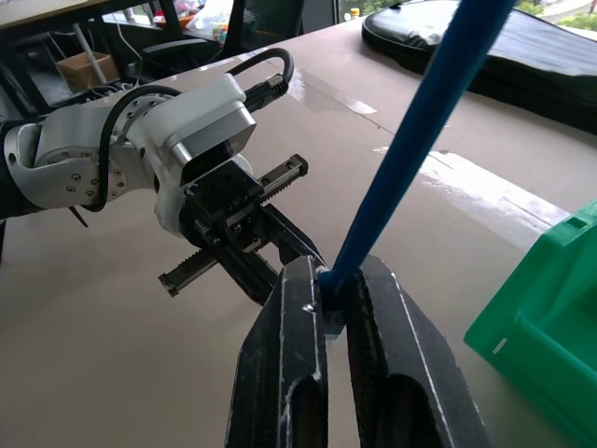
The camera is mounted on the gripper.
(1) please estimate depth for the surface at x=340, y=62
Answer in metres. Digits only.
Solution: 0.570
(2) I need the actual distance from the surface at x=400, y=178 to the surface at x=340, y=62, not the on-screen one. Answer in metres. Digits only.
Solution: 0.568
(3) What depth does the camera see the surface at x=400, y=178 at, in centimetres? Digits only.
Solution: 6.1
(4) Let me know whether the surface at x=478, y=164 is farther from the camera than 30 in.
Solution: no
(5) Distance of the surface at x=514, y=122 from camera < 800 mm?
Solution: yes
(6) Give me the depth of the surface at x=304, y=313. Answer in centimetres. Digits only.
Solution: 6.9
